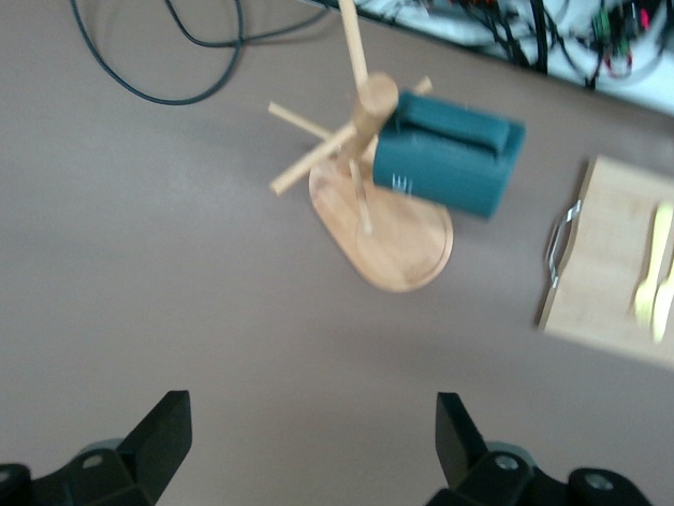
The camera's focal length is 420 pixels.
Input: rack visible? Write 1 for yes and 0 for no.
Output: 1
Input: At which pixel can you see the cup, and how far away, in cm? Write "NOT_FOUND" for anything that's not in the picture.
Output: x=450, y=158, 28.5 cm
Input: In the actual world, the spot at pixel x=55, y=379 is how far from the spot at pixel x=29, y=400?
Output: 4.1 cm
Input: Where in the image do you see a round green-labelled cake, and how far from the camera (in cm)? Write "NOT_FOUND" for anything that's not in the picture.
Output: NOT_FOUND
